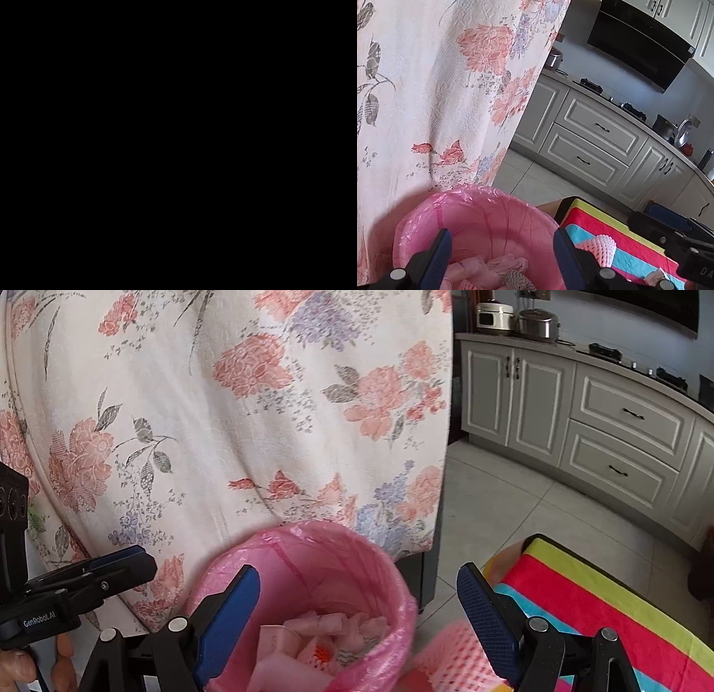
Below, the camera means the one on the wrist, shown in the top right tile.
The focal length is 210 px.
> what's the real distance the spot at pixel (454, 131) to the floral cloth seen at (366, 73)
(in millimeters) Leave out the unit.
161
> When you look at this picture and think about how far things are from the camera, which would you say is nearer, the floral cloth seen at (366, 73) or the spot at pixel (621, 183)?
floral cloth seen at (366, 73)
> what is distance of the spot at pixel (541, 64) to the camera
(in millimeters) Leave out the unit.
532
